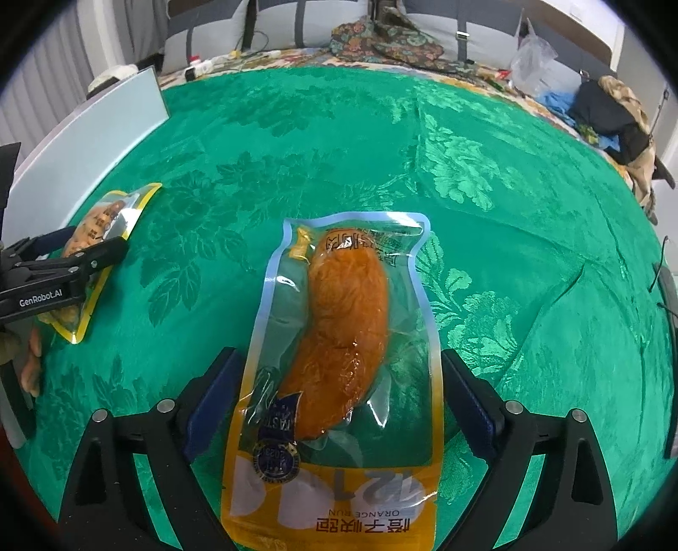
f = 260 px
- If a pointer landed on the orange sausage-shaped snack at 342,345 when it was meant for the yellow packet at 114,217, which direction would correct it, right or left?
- Left
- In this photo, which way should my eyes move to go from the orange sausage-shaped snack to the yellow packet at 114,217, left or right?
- Left
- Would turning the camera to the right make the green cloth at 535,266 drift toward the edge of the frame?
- No
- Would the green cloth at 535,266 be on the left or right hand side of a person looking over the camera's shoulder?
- Right
